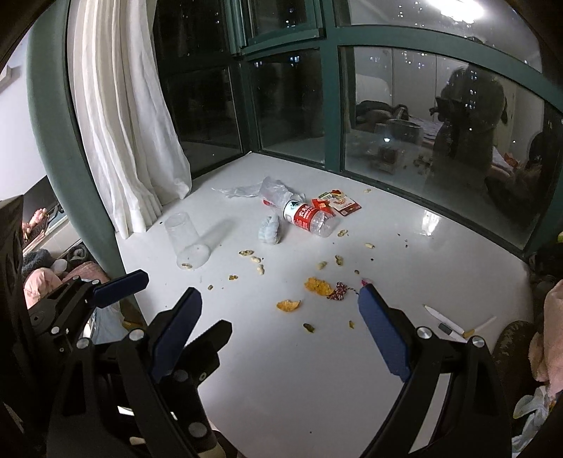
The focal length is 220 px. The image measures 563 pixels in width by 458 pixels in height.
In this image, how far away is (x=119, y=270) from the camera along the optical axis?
2.235 ft

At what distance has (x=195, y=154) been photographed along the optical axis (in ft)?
2.91

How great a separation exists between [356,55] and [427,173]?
16.97 inches

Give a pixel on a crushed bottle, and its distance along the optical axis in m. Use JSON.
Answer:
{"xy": [310, 218], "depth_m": 0.513}

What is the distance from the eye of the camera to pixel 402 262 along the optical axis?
1.434ft

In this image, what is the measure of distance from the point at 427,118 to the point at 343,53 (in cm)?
33.0

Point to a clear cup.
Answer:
(187, 243)

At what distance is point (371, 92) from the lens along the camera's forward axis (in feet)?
1.70

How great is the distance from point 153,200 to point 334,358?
718mm

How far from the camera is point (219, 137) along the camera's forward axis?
3.054ft

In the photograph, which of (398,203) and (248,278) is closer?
(248,278)

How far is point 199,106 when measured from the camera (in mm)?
784

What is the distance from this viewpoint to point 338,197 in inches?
25.37

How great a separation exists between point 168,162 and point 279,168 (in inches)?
17.61

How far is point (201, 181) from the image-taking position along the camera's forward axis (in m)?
0.87

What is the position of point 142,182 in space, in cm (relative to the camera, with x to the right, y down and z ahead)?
(-46.4, -17.3, 61.5)

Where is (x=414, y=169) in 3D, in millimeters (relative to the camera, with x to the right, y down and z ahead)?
(433, -203, 569)

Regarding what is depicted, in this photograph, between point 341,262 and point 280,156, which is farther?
point 280,156

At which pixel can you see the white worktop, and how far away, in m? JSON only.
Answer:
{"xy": [282, 381], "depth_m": 0.285}

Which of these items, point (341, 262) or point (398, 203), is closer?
point (341, 262)
